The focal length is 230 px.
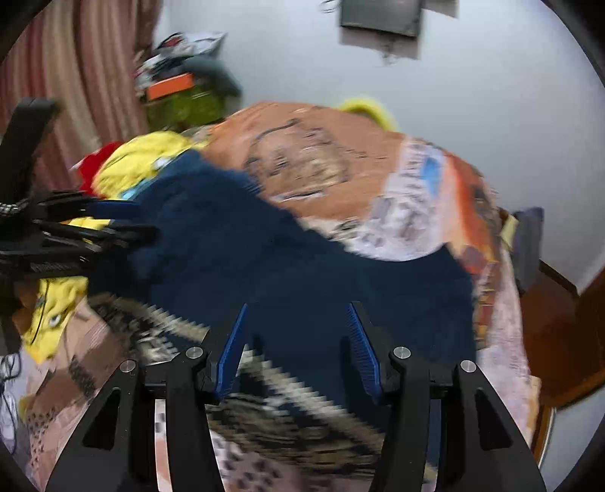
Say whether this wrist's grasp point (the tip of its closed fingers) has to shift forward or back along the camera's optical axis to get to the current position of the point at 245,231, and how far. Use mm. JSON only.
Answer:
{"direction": "forward", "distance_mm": 91}

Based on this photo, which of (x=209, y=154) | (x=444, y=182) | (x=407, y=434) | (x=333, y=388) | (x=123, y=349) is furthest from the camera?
(x=209, y=154)

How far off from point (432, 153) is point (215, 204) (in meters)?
0.514

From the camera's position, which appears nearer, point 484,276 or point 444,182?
point 484,276

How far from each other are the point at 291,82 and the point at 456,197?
1221mm

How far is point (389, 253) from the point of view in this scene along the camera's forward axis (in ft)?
0.974

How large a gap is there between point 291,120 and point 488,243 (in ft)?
1.722

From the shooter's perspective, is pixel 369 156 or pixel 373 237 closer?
pixel 373 237

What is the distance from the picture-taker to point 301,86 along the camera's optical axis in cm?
113.3

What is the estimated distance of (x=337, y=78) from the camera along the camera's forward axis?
101.0 cm

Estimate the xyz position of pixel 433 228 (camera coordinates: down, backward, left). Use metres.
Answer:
(-0.038, -0.351, -0.239)

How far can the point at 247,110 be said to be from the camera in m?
0.515

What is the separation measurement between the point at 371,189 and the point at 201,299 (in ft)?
1.098

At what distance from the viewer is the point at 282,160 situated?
46.9 cm

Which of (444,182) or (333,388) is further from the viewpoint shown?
(444,182)

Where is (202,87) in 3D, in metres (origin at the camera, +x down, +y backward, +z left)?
(-1.046, -1.146, 0.596)

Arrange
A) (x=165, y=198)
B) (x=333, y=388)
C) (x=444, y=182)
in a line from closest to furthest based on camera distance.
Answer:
(x=333, y=388)
(x=165, y=198)
(x=444, y=182)

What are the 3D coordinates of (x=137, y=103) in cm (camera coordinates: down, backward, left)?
(-104.1, -112.4, 111.7)

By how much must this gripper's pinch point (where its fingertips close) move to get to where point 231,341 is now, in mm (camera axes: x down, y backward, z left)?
(-1, 46, 26)

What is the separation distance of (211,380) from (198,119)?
1.628 m

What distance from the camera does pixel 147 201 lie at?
0.234m

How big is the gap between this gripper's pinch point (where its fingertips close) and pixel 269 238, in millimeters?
101

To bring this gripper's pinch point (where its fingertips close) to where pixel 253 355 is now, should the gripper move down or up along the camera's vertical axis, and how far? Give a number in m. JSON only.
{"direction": "down", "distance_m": 0.036}

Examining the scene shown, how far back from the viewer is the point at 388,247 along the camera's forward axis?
30.7 centimetres

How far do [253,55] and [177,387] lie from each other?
1651mm

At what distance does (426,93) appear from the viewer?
83.7 cm

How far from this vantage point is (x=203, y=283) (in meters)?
0.195
